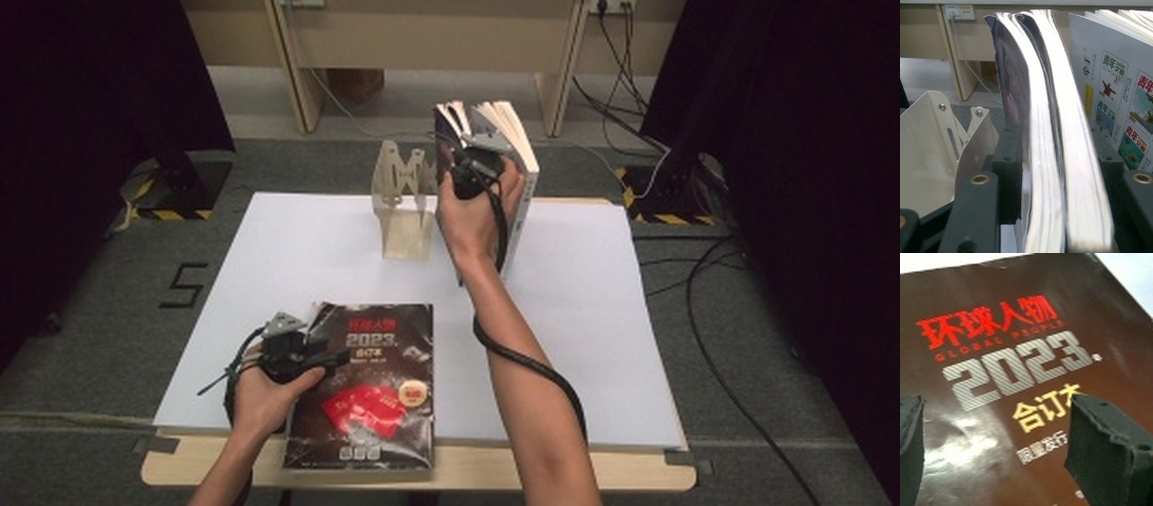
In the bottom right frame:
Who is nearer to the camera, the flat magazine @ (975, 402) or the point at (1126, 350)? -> flat magazine @ (975, 402)
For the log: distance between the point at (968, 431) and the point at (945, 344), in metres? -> 0.044
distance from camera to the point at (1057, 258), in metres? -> 0.224
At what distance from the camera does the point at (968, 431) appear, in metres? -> 0.131
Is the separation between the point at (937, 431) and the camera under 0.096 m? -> Nope.
